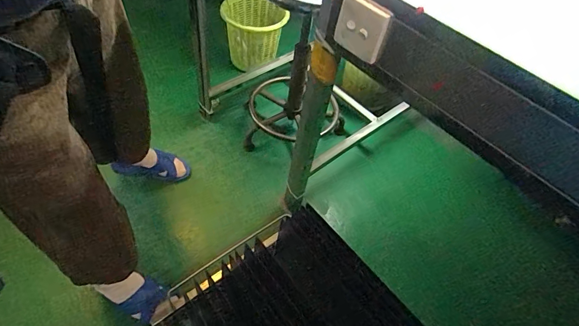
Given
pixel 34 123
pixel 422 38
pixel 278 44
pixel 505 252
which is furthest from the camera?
pixel 278 44

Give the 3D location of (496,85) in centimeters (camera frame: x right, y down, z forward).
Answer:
(27.0, -10.2, 49.7)

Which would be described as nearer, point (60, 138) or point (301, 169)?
point (60, 138)

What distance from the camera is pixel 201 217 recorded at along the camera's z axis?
1192 millimetres

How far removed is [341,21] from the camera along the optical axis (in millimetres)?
630

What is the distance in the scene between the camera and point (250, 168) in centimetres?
133.2

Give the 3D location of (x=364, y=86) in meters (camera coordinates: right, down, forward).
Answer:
(0.284, -0.295, 1.428)

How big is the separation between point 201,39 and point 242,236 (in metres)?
0.627

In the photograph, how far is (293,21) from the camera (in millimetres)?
1495

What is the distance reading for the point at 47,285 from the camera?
94.8cm

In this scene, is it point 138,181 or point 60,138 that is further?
point 138,181

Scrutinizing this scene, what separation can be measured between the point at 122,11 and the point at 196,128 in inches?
29.43

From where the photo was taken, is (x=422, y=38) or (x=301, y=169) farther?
(x=301, y=169)

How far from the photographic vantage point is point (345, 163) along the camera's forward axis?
154.5cm

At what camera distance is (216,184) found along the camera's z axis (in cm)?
129.1

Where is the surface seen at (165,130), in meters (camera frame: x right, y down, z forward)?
(-0.466, -0.121, 1.360)

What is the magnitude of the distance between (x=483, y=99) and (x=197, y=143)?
3.435 feet

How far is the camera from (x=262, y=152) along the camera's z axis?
136.5 centimetres

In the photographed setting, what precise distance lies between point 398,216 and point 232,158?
649 mm

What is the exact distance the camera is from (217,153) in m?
1.359

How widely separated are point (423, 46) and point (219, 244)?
82.3cm

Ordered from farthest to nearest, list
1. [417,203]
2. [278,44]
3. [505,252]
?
[278,44], [417,203], [505,252]

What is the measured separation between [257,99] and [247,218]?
0.487 m
